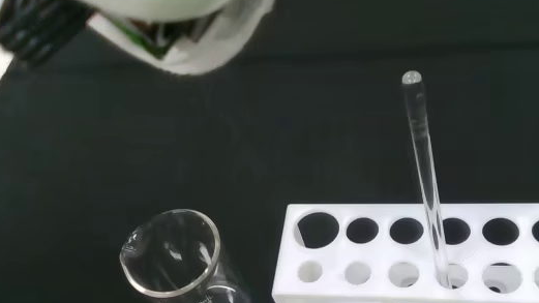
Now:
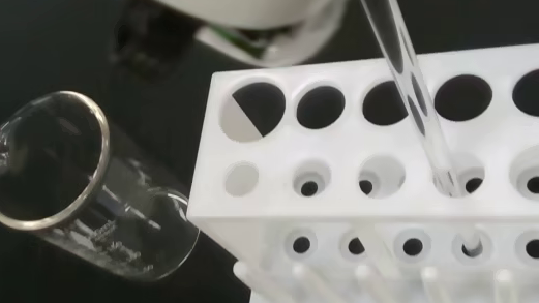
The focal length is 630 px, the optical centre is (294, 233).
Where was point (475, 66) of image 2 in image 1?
[459, 213]
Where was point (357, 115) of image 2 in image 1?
[387, 236]
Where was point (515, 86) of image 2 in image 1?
[483, 227]
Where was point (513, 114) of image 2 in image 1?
[483, 243]
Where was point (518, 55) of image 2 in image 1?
[485, 209]
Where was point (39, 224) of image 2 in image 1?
[170, 294]
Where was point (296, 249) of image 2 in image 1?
out of view
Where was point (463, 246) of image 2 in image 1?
out of view
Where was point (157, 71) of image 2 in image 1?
[219, 197]
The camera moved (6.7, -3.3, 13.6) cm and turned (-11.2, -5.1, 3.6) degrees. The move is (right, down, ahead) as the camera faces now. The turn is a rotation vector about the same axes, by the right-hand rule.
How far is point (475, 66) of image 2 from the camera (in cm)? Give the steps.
Match in image 1: (459, 213)
Lens distortion: small
Corrected for the turn = (459, 213) rotated by (11.2, 5.1, -3.6) degrees = (521, 72)
Disparity in x = 521 - 475 = 46 px
Pixels from centre = 521 - 294 = 227 px
Depth = (focal length * move right - pixels from centre * move ahead) / disparity = (630 * 6.7 - 227 * 13.6) / 46 = (4221 - 3087.2) / 46 = 1133.8 / 46 = 24.6 cm
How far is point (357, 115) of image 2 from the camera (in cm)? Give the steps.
Match in image 1: (387, 236)
Lens distortion: small
Corrected for the turn = (387, 236) rotated by (11.2, 5.1, -3.6) degrees = (444, 102)
Disparity in x = 444 - 357 = 87 px
Pixels from centre = 444 - 294 = 150 px
Depth = (focal length * move right - pixels from centre * move ahead) / disparity = (630 * 6.7 - 150 * 13.6) / 87 = (4221 - 2040) / 87 = 2181 / 87 = 25.1 cm
